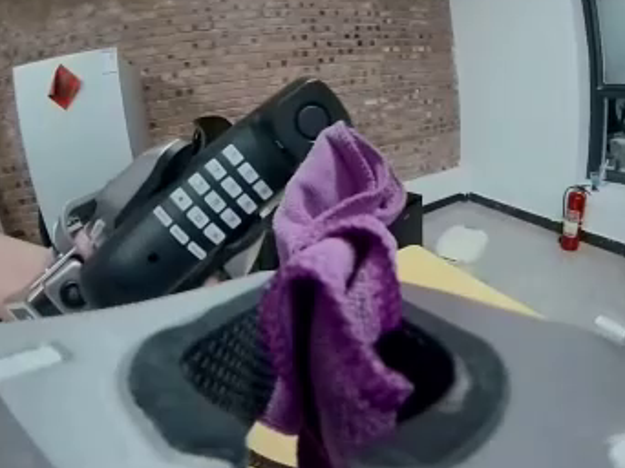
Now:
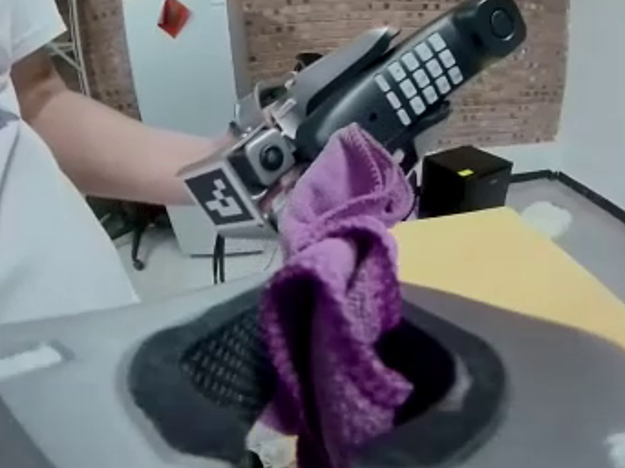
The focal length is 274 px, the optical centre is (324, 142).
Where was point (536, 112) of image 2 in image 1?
[438, 143]
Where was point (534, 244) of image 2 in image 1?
[442, 277]
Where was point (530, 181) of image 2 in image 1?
[443, 208]
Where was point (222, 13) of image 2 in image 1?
[114, 82]
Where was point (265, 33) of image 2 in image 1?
[164, 98]
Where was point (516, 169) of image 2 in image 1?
[426, 199]
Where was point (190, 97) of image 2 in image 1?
[86, 173]
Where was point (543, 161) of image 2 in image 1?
[453, 186]
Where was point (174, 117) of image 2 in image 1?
[70, 195]
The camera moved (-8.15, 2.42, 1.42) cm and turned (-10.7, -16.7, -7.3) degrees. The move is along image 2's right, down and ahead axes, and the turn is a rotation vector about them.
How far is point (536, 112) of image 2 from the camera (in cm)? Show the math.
In image 1: (438, 143)
Lens distortion: too large to triangulate
Depth by eye ≈ 205.3 cm
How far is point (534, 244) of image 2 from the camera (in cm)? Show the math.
In image 1: (442, 277)
Lens distortion: too large to triangulate
Depth by eye ≈ 55.4 cm
